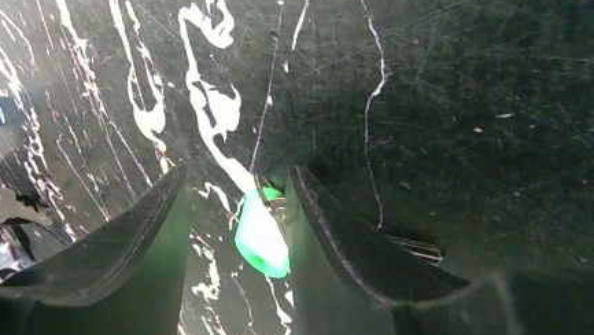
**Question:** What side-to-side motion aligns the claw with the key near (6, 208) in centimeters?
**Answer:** From here, 17.3 cm to the left.

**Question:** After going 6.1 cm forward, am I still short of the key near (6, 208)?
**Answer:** yep

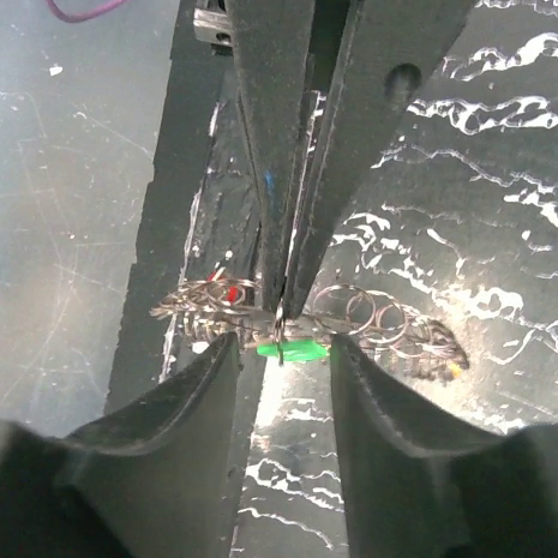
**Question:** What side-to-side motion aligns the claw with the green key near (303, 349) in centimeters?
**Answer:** From here, 0.7 cm to the right.

